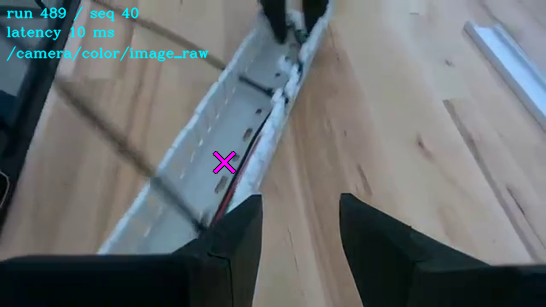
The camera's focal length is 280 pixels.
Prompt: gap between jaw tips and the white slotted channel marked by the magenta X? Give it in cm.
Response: 11

